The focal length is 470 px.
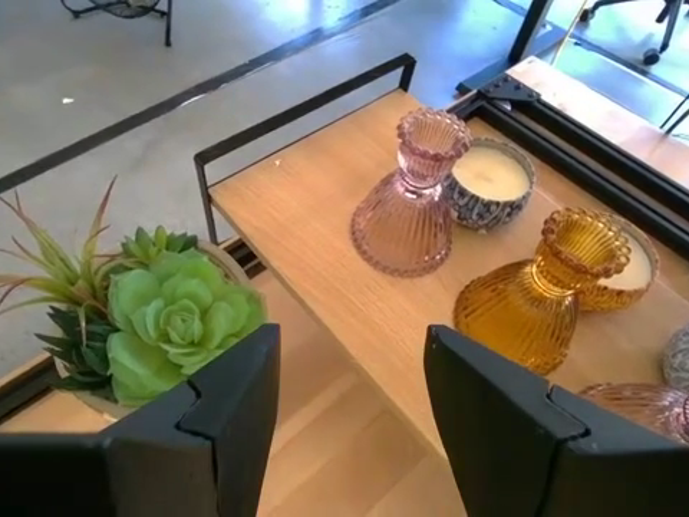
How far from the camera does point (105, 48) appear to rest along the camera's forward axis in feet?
6.766

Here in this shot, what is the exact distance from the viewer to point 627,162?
1.939ft

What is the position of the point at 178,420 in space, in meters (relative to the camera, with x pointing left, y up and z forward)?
(0.022, -0.022, 0.060)

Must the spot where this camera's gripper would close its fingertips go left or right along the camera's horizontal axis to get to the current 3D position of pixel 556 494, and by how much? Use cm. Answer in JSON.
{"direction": "right", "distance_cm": 2.5}

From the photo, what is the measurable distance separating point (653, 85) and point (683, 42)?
46.0 centimetres

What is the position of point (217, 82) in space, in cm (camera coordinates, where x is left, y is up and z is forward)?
(55.8, 77.0, 199.8)

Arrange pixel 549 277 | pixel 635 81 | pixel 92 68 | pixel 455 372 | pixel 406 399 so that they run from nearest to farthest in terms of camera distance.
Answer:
1. pixel 455 372
2. pixel 549 277
3. pixel 406 399
4. pixel 92 68
5. pixel 635 81

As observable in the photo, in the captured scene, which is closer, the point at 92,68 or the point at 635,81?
the point at 92,68

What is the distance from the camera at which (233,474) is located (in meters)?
0.065

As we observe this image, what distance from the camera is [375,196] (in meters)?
0.299

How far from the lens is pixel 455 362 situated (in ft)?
0.292

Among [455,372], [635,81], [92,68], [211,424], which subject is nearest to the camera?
[211,424]

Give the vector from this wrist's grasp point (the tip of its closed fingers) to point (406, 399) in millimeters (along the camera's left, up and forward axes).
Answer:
(-33, -59, 152)

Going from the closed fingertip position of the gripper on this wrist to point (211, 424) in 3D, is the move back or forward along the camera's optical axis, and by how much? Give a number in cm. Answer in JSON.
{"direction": "back", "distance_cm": 5.0}

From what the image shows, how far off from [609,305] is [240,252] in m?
0.315

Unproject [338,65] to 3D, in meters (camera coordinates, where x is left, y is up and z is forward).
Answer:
(0.034, 0.885, 2.137)

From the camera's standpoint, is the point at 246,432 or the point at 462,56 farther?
the point at 462,56

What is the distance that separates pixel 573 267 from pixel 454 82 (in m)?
2.113

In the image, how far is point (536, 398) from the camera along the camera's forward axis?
71mm

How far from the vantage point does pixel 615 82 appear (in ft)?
7.220

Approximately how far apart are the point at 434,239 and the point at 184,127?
5.770ft

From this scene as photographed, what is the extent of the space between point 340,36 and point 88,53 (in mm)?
1184

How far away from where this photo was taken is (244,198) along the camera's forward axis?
328 mm

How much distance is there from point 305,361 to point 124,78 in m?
2.000

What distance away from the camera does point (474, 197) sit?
1.009ft

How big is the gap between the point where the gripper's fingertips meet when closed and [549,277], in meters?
0.163

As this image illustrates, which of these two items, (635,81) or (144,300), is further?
(635,81)
